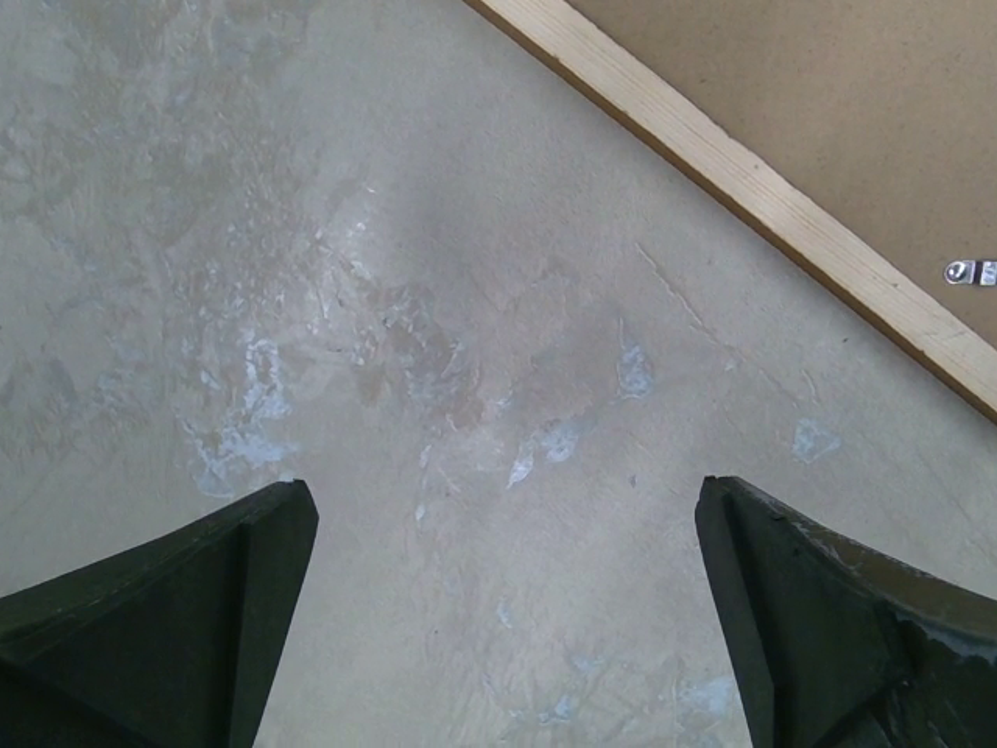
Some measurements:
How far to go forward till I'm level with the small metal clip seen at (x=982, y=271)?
3.6 in.

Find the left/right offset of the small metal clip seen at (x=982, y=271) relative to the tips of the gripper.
Right: 6.0 in.

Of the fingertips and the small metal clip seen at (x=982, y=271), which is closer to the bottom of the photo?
The fingertips.

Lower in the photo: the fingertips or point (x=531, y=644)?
Point (x=531, y=644).

